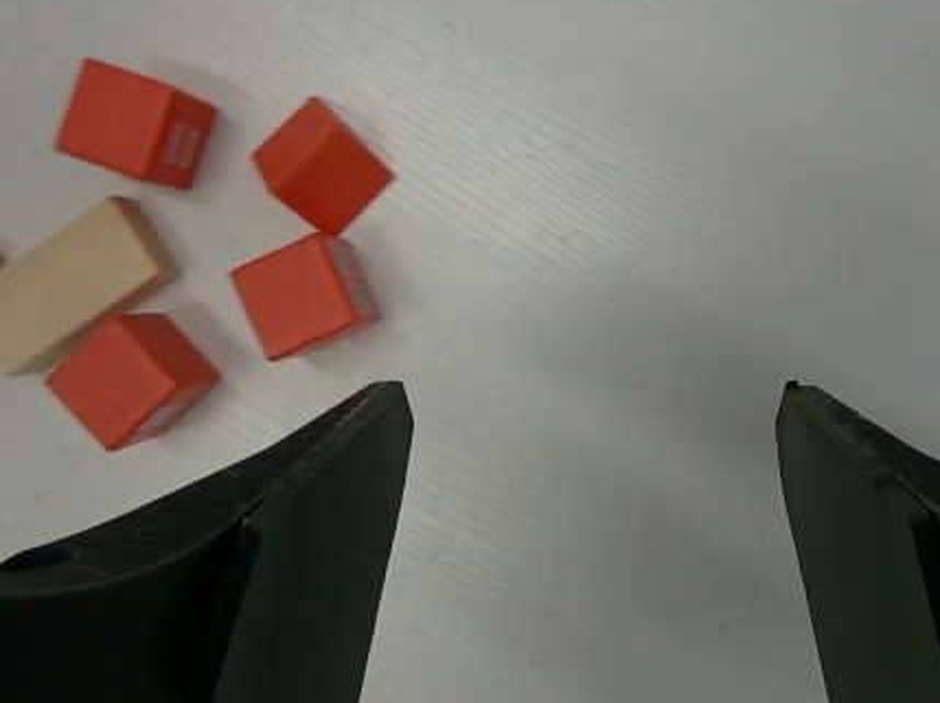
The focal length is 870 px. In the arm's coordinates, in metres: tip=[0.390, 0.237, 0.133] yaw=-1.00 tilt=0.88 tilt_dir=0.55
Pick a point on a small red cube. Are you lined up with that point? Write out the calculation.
Small red cube: at (130, 382)
Where the gripper would land, going straight down: (586, 356)
Offset right in the image ≈ -0.134 m
Offset up in the image ≈ -0.005 m
Image right, in the arm's axes = (cos(yaw), sin(yaw)) = (cos(-1.00), sin(-1.00)) = (0.540, -0.841)
Image up, in the arm's axes = (-sin(yaw), cos(yaw)) = (0.841, 0.540)
Move = offset right * image right + offset up * image up = -0.134 * (0.540, -0.841) + (-0.005) * (0.841, 0.540) = (-0.077, 0.110) m
Target = tip + move = (0.390, 0.237) + (-0.077, 0.110) = (0.313, 0.347) m
Distance to move = sqrt((-0.077)^2 + 0.110^2) = 0.134 m
Lined up (within 0.02 m)? 0.134 >= 0.02, so no
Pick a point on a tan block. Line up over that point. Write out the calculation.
Tan block: at (106, 261)
Where the gripper would land, going straight down: (586, 356)
Offset right in the image ≈ -0.150 m
Offset up in the image ≈ 0.032 m
Image right, in the arm's axes = (cos(yaw), sin(yaw)) = (cos(-1.00), sin(-1.00)) = (0.540, -0.841)
Image up, in the arm's axes = (-sin(yaw), cos(yaw)) = (0.841, 0.540)
Move = offset right * image right + offset up * image up = -0.150 * (0.540, -0.841) + 0.032 * (0.841, 0.540) = (-0.054, 0.143) m
Target = tip + move = (0.390, 0.237) + (-0.054, 0.143) = (0.336, 0.380) m
Distance to move = sqrt((-0.054)^2 + 0.143^2) = 0.153 m
Lined up before moving (within 0.02 m)? 0.153 >= 0.02, so no
